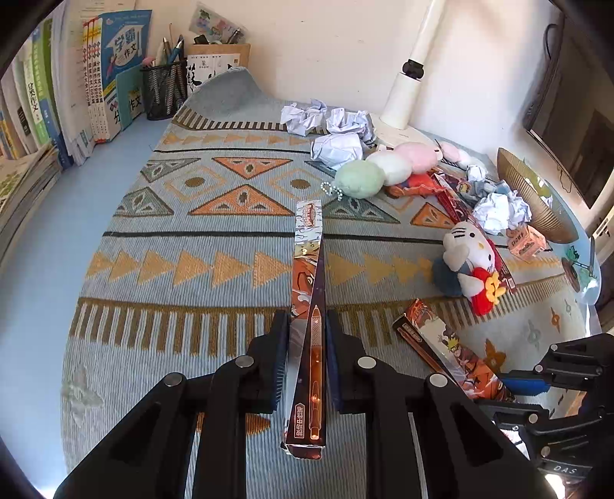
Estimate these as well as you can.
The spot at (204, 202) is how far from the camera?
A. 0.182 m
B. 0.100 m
A
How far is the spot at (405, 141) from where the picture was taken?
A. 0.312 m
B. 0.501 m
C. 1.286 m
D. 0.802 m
A
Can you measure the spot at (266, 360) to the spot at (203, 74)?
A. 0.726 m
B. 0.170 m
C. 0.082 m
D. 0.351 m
D
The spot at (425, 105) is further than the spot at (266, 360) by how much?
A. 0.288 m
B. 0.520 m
A
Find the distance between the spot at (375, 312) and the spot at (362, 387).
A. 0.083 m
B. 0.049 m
A
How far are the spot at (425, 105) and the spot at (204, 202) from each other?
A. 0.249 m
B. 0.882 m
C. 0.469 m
C
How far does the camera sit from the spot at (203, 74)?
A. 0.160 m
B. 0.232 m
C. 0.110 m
B
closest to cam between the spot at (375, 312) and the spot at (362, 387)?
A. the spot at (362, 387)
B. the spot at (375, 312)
A
